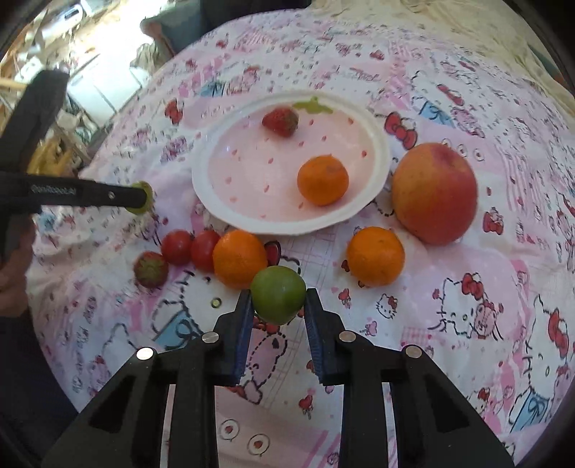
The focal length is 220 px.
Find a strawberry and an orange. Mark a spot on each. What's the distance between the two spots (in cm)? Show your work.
Strawberry: pixel (281, 121), depth ~ 21.5 cm
Orange: pixel (322, 179), depth ~ 16.7 cm
Gap in the image plane ~ 8.6 cm
Depth gap = 21.5 - 16.7 = 4.8 cm
Straight-line distance = sqrt(gap in the image plane**2 + depth gap**2) = sqrt(8.6**2 + 4.8**2) = 9.8 cm
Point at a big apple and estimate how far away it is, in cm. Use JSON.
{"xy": [435, 192], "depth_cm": 12.3}
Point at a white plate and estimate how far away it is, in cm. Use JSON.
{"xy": [380, 143], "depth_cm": 18.6}
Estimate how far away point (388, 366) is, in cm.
6.1
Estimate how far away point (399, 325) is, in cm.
13.1
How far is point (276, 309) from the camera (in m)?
0.11
